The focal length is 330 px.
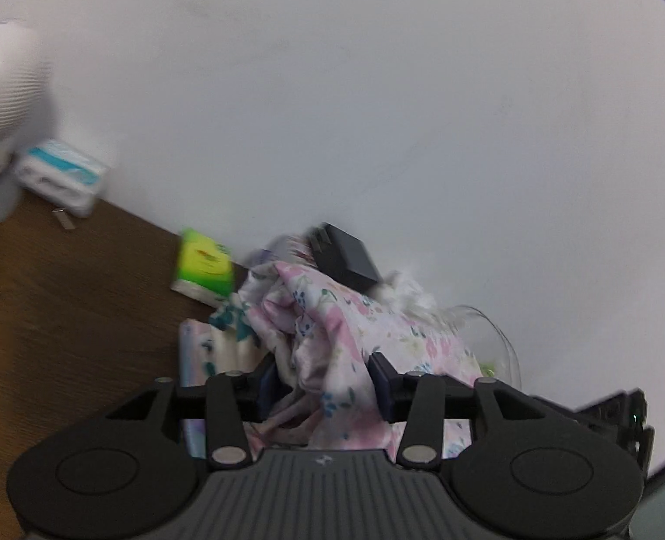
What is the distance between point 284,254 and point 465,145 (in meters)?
0.208

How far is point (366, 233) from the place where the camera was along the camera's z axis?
344 millimetres

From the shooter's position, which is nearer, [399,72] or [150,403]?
[150,403]

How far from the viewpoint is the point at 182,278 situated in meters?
0.220

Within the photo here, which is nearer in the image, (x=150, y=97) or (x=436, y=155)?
(x=150, y=97)

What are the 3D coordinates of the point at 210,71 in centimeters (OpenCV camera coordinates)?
(-9.1, -15.1, 20.1)

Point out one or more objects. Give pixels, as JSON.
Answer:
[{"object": "pink floral garment", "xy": [348, 331]}]

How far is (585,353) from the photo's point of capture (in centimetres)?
90.7

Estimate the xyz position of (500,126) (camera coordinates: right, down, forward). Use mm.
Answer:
(172, -148, 280)

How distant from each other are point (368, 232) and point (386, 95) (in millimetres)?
146

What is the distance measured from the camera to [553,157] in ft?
1.030

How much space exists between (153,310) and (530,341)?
0.759 meters

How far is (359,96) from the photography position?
0.242 meters

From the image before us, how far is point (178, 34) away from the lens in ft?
0.565

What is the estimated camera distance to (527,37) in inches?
8.20

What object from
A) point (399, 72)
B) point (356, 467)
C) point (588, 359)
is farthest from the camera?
point (588, 359)

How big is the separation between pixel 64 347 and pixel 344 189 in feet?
0.859

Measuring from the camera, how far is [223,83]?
0.691 feet
